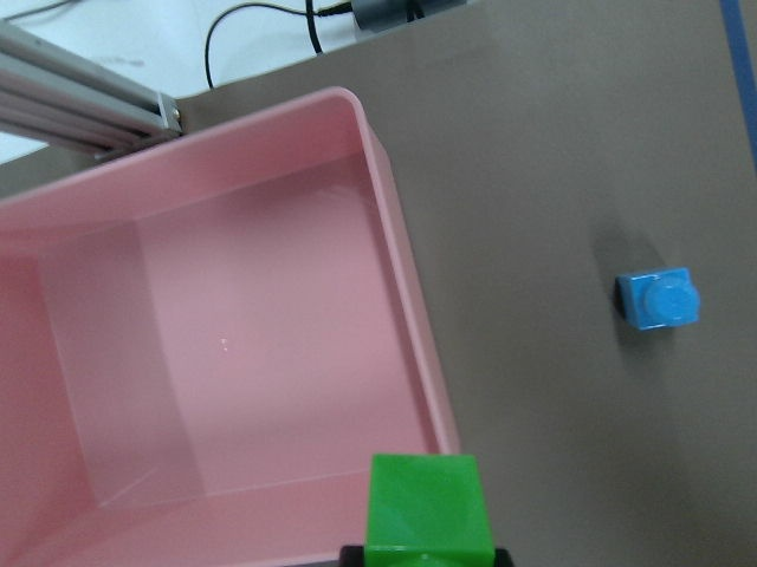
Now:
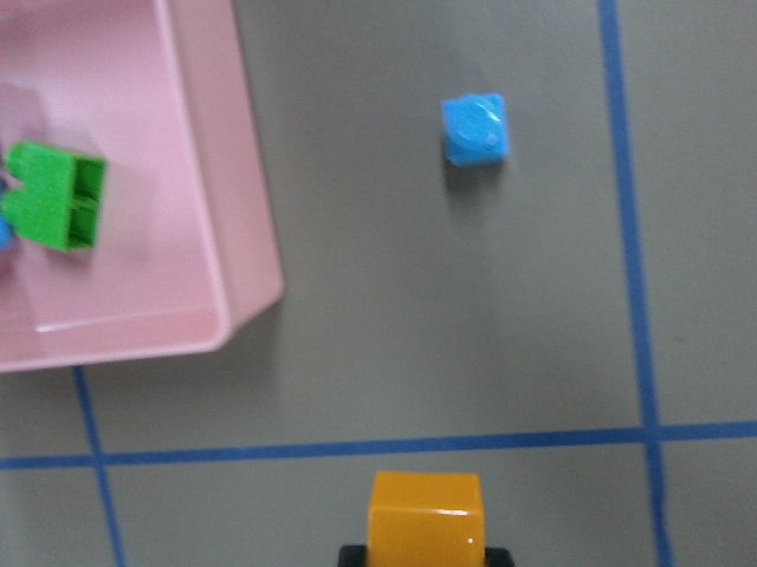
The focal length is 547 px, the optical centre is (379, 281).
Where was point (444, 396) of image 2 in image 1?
[639, 542]
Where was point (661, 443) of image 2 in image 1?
out of view
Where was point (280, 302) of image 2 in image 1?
hidden
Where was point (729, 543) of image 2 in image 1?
out of view
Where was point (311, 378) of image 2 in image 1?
[499, 532]
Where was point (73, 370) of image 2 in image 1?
hidden
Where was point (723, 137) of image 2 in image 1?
out of view
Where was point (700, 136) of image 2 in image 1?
out of view
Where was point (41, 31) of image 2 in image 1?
[205, 219]
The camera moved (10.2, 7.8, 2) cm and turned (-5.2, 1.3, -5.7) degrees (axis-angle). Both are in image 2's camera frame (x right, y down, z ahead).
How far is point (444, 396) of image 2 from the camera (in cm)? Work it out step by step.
In image 1: (639, 542)
Lens distortion: small
Corrected for the turn = (639, 542) rotated by (5.2, -1.3, 5.7) degrees = (591, 504)
Parallax in x = 591 - 444 = 147 px
Pixels from centre = 591 - 379 = 212 px
Depth = (focal length * move right - pixels from centre * move ahead) / parallax = (547 * 10.2 - 212 * 2) / 147 = (5579.4 - 424) / 147 = 5155.4 / 147 = 35.1 cm
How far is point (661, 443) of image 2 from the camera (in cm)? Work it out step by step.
In image 1: out of view, so can't triangulate
Depth: about 32.6 cm
